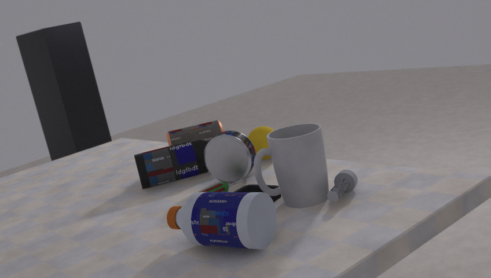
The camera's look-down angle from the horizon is 13 deg.
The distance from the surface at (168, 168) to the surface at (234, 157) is 14 cm.
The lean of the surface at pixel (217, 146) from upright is 0 deg.
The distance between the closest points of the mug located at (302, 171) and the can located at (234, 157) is 12 cm.
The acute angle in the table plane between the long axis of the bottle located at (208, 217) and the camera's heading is 56 deg.
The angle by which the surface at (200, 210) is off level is 48 deg.
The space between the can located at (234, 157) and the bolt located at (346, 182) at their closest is 17 cm.
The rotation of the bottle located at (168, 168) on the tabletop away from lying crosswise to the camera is 14 deg.
